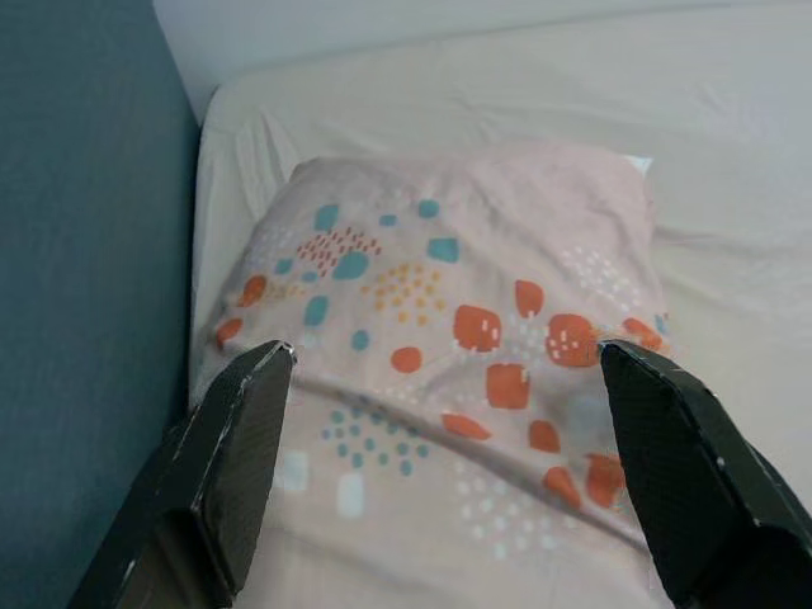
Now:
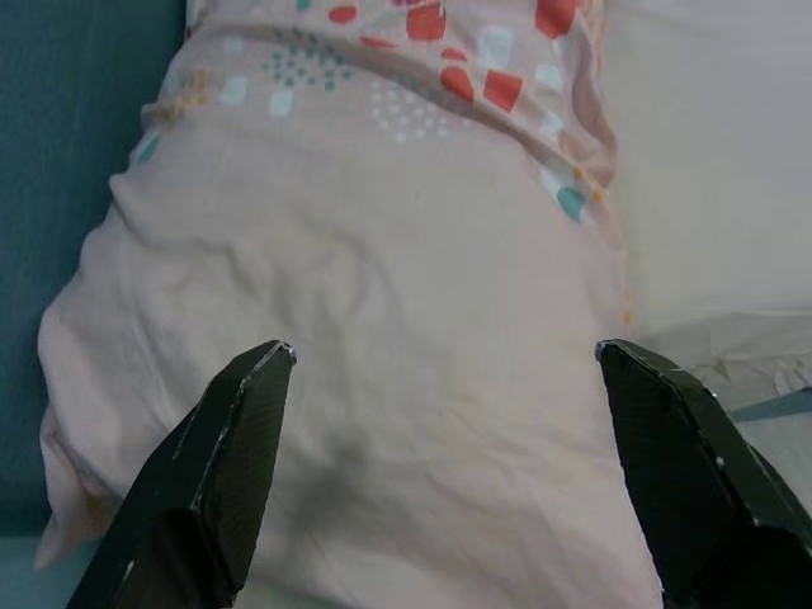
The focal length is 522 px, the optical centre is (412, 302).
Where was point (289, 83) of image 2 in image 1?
[357, 462]
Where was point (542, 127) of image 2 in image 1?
hidden
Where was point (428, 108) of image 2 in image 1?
[523, 502]
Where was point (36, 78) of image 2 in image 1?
[44, 465]
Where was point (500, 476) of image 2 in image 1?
out of view
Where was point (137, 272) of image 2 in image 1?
out of view
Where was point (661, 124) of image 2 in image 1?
hidden
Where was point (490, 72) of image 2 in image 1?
[588, 458]
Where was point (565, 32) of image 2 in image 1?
hidden
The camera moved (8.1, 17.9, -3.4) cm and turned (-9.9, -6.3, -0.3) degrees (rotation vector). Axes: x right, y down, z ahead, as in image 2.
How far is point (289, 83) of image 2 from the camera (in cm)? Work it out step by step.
Same point in image 1: (357, 462)
Lens distortion: small
Corrected for the turn = (357, 462) rotated by (9.9, 6.3, 0.3) degrees = (415, 367)
Shift in y = 367 - 83 = 284 px
Pixels from centre = 367 - 302 = 65 px
Depth = (focal length * move down - pixels from centre * move ahead) / shift = (522 * 17.9 - 65 * (-3.4)) / 284 = (9343.8 - (-221)) / 284 = 9564.8 / 284 = 33.7 cm
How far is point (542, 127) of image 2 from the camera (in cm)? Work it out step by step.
Same point in image 1: hidden, so can't triangulate
Depth ≈ 32.5 cm
